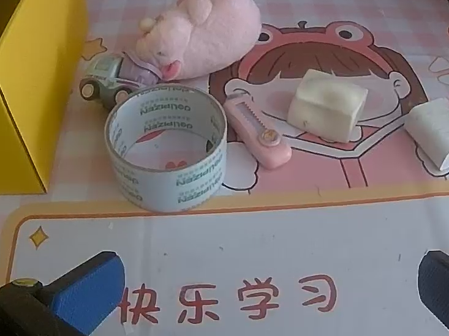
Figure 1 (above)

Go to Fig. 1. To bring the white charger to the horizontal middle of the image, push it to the left.
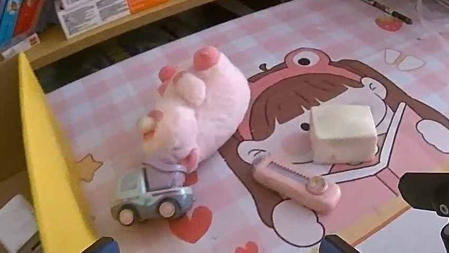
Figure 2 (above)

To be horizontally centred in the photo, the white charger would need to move right.
